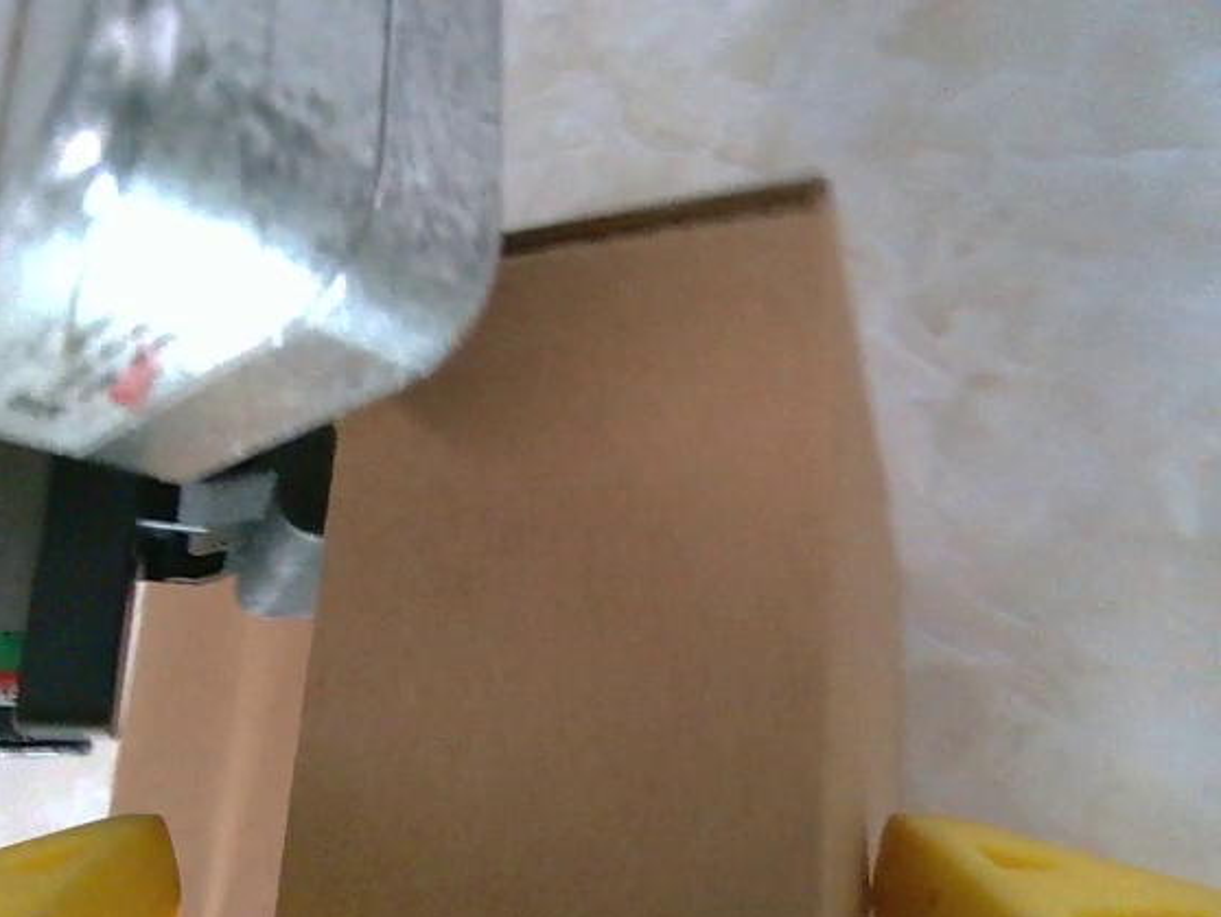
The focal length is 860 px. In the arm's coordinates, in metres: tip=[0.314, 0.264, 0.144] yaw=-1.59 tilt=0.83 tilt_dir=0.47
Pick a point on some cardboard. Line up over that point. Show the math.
Cardboard: pixel (600, 749)
Where the gripper would land: (527, 859)
Gap right in the picture ≈ 0.016 m
Gap up in the picture ≈ 0.011 m
Picture right, in the arm's axes = (cos(yaw), sin(yaw)) = (cos(-1.59), sin(-1.59)) = (-0.019, -1.000)
Picture up, in the arm's axes = (-sin(yaw), cos(yaw)) = (1.000, -0.019)
Move = gap right * picture right + gap up * picture up = 0.016 * (-0.019, -1.000) + 0.011 * (1.000, -0.019) = (0.011, -0.016) m
Target = tip + move = (0.314, 0.264) + (0.011, -0.016) = (0.325, 0.248) m
Length of the move = sqrt(0.011^2 + (-0.016)^2) = 0.019 m
Lined up before moving (within 0.02 m)? 0.019 < 0.02, so yes
